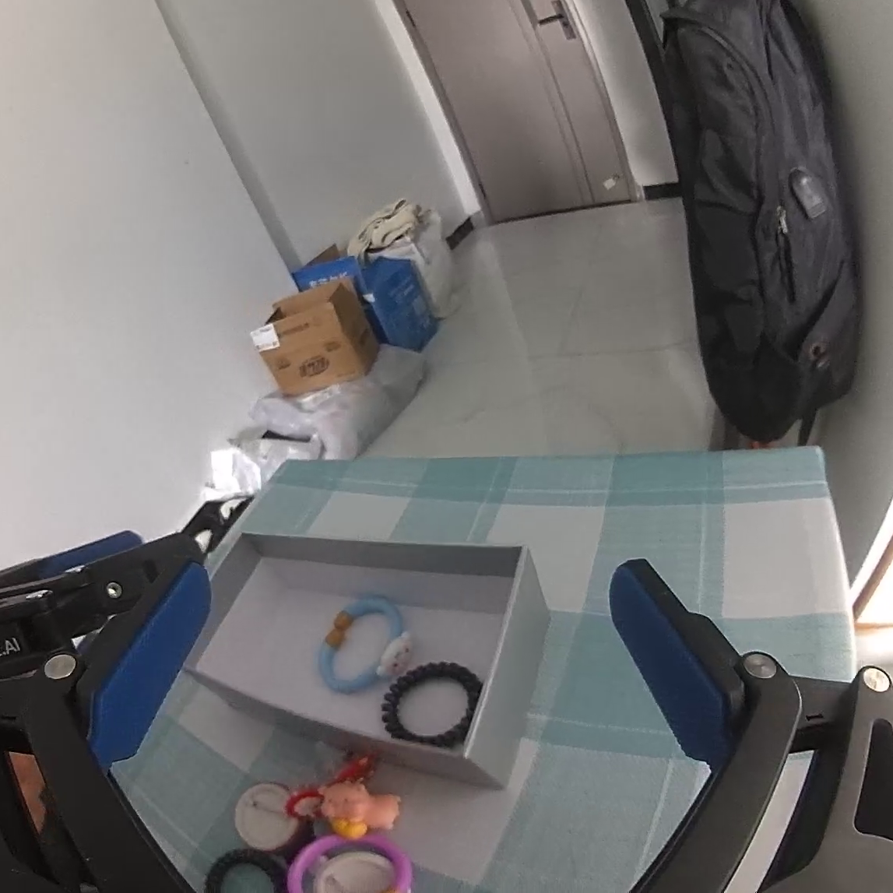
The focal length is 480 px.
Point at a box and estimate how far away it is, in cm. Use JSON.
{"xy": [315, 342], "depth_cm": 119.6}
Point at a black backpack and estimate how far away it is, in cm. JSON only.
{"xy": [774, 279], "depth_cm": 30.2}
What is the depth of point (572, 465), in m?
0.314
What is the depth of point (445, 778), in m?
0.175
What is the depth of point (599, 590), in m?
0.229
